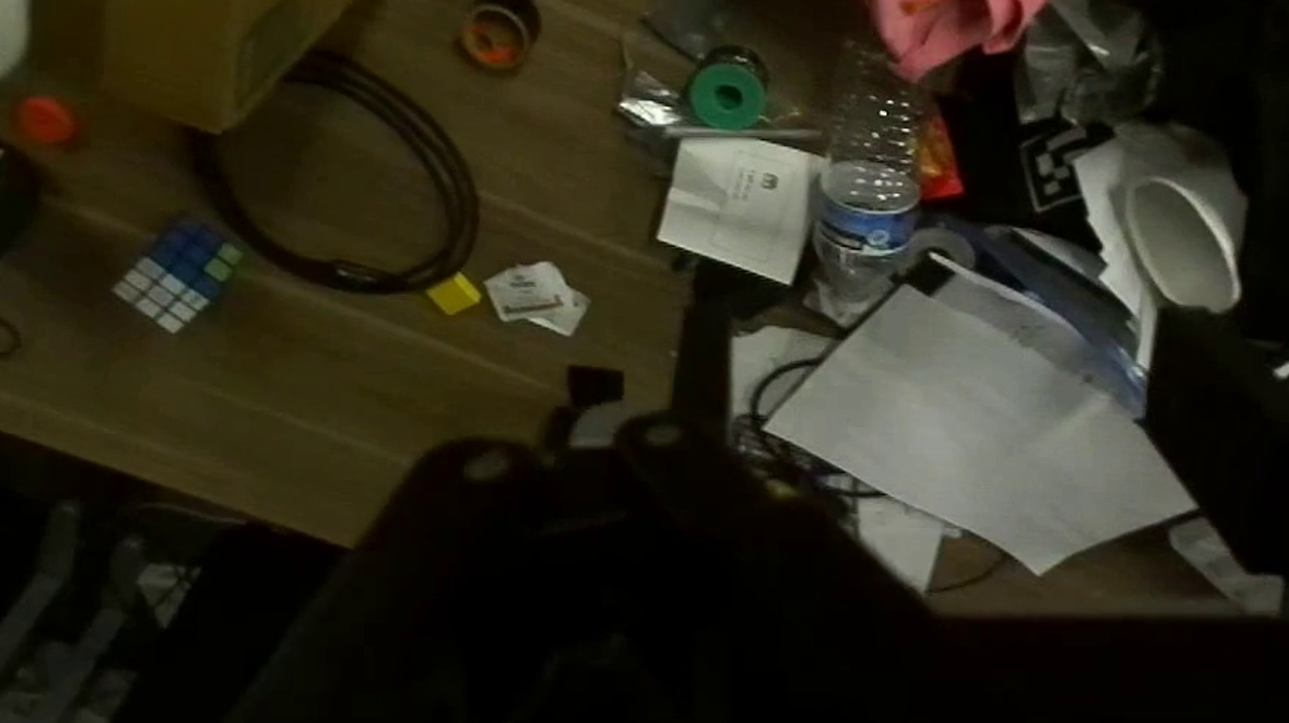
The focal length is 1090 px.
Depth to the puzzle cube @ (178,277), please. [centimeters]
81.8 cm

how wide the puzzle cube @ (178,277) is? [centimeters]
8.2 cm

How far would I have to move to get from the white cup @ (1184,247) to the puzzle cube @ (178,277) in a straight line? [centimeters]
71.1 cm

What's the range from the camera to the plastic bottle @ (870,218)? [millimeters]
700 mm

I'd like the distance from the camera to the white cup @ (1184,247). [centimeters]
64.9 cm

